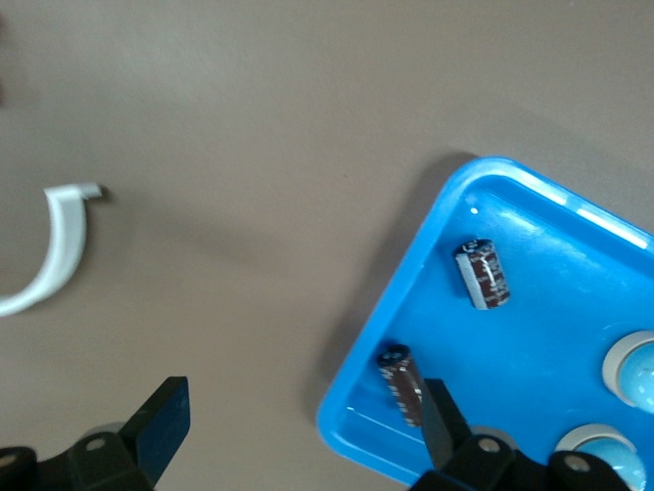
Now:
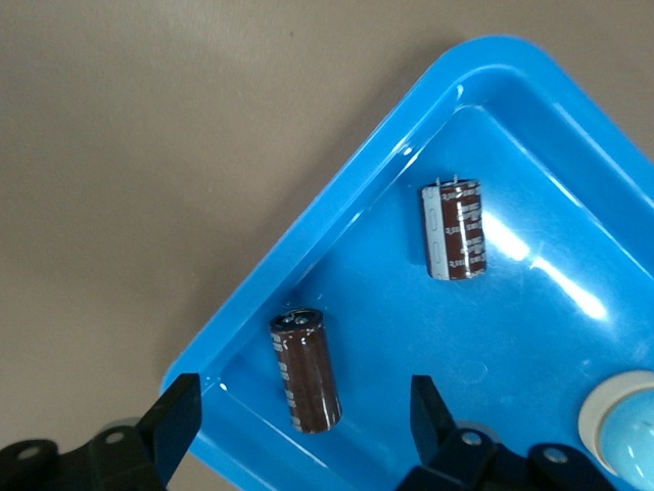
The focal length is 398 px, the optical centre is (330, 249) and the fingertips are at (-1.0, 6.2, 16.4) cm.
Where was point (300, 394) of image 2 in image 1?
[408, 403]
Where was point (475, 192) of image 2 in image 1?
[491, 252]
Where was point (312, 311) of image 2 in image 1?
[401, 346]
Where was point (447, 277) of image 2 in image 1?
[486, 308]
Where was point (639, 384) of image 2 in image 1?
[641, 340]
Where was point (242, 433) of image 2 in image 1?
[373, 436]
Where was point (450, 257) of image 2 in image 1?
[485, 295]
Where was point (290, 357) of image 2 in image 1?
[396, 381]
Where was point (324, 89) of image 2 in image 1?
[371, 210]
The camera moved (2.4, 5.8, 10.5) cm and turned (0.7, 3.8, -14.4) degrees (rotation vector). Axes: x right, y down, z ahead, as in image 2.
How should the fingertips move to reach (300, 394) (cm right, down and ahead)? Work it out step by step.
Match in image 1: (408, 403)
Lens distortion: small
Without the rotation = (408, 403) rotated by (-0.7, -3.8, 14.4) degrees = (340, 419)
Shift in x = 340 - 300 = 40 px
Pixels from centre = 340 - 330 = 10 px
Depth = (focal length * move right - pixels from centre * move ahead) / shift = (398 * 2.4 - 10 * 10.5) / 40 = (955.2 - 105) / 40 = 850.2 / 40 = 21.3 cm
Right of the camera = (x - centre x) * depth / focal length = (300 - 330) * 21.3 / 398 = -1.6 cm
Down from the camera = (y - centre y) * depth / focal length = (394 - 249) * 21.3 / 398 = 7.8 cm
Offset = (right, down, depth) - fingertips = (-1.6, 7.8, 21.3) - (-1.0, 6.2, 16.4) = (-0.6, 1.6, 4.9) cm
Between the fingers? no
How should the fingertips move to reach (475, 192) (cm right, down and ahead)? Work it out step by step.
Match in image 1: (491, 252)
Lens distortion: small
Without the rotation = (491, 252) rotated by (-0.7, -3.8, 14.4) degrees = (455, 292)
Shift in y = 292 - 192 = 100 px
Pixels from centre = 292 - 249 = 43 px
Depth = (focal length * move down - pixels from centre * move ahead) / shift = (398 * 5.8 - 43 * 10.5) / 100 = (2308.4 - 451.5) / 100 = 1856.9 / 100 = 18.6 cm
Right of the camera = (x - centre x) * depth / focal length = (475 - 330) * 18.6 / 398 = 6.8 cm
Down from the camera = (y - centre y) * depth / focal length = (192 - 249) * 18.6 / 398 = -2.7 cm
Offset = (right, down, depth) - fingertips = (6.8, -2.7, 18.6) - (-1.0, 6.2, 16.4) = (7.8, -8.9, 2.2) cm
Between the fingers? no
